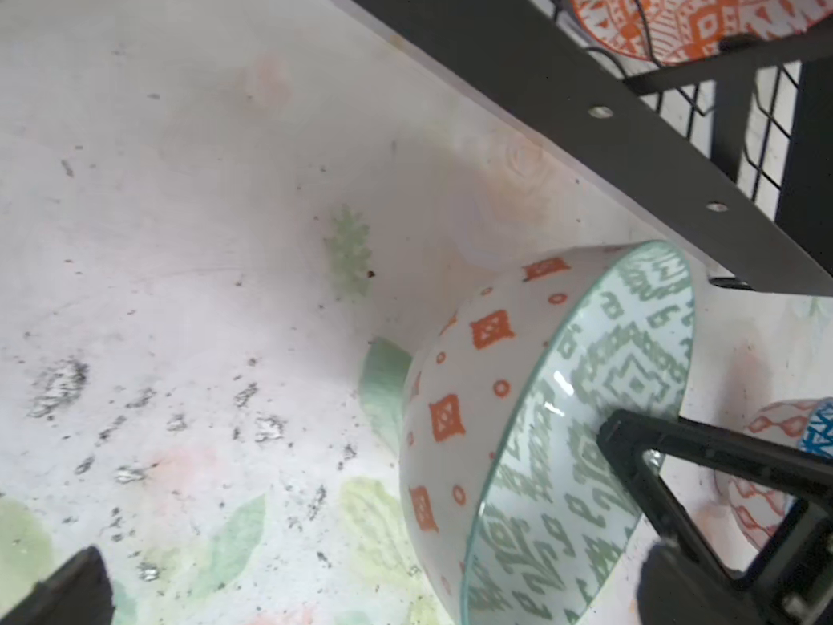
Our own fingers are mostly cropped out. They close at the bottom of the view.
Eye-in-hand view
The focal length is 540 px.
To reach the rack at pixel (458, 9), how far do I go left or right, up or down, forward or back, in millimetres?
=> 28 millimeters to the right, then 81 millimeters up, then 126 millimeters forward
Quick sanity check: is the green-patterned bowl at pixel (543, 462) closer than 240 millimeters to the end effector tips?
=> Yep
